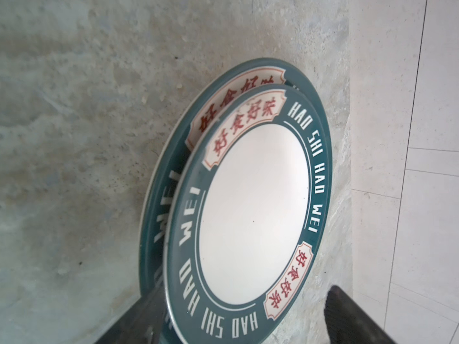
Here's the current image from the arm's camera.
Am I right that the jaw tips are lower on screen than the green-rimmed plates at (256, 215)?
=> Yes.
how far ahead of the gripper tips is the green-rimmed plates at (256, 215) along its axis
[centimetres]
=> Looks like 6 centimetres.
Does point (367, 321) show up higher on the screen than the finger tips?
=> No.
